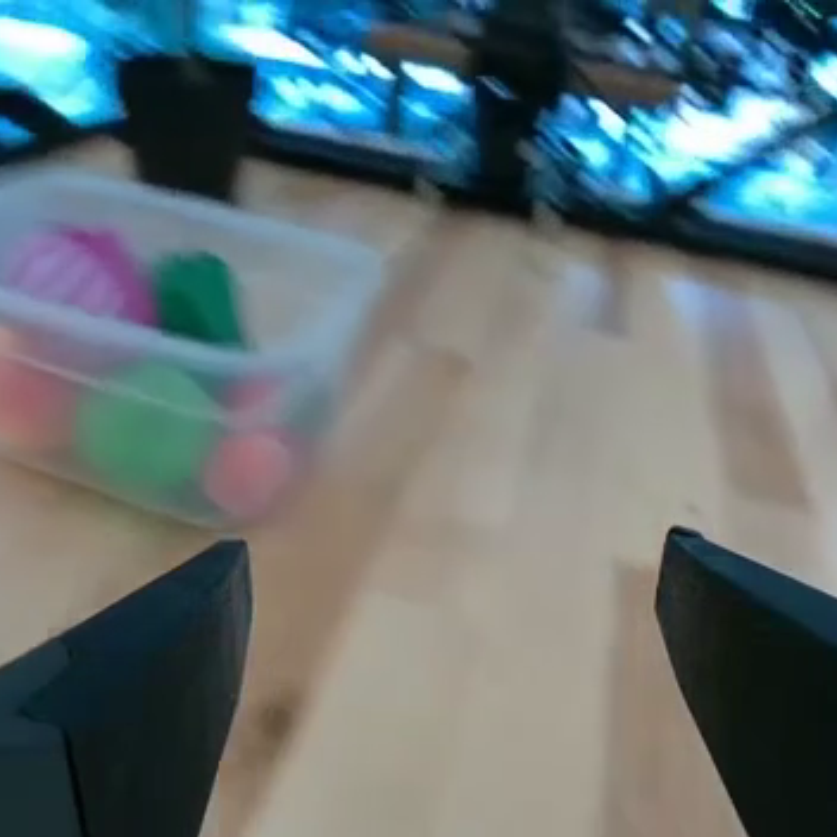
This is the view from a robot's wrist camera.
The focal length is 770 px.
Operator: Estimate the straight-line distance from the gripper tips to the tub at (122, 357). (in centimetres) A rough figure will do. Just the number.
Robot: 17
